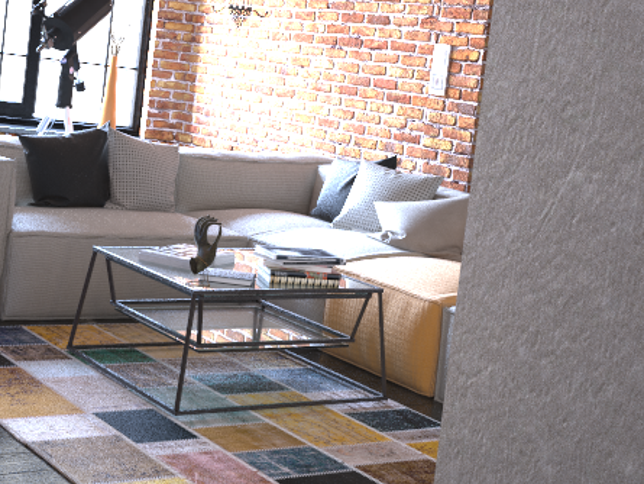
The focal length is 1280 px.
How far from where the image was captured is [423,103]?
21.4 ft

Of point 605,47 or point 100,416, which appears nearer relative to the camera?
point 605,47

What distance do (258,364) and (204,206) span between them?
1.63m

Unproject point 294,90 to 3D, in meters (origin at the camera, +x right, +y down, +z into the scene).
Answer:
(-0.16, -0.89, 7.52)

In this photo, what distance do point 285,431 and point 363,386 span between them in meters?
0.63

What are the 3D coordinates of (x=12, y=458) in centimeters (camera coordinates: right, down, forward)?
(-84, 59, 357)

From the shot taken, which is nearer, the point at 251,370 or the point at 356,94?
the point at 251,370

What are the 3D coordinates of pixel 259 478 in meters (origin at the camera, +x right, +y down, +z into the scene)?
(-0.17, 0.65, 3.61)

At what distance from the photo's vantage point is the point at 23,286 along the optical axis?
516 centimetres

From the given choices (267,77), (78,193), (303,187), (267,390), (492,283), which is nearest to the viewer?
(492,283)

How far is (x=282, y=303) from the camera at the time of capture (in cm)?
544

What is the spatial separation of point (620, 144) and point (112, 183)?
5252mm

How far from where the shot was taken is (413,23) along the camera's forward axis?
6.61 metres

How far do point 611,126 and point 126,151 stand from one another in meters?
5.25

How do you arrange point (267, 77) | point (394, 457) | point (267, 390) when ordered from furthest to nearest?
point (267, 77) → point (267, 390) → point (394, 457)

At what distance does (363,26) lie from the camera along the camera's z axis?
6.96m

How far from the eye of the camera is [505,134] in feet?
2.68

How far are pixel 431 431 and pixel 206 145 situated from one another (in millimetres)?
4407

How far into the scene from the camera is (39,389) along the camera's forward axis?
4.24m

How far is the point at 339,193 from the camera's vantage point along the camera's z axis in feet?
20.4

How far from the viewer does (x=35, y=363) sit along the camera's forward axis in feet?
15.0

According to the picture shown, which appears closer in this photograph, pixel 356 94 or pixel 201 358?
pixel 201 358

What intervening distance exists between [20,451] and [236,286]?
3.04ft
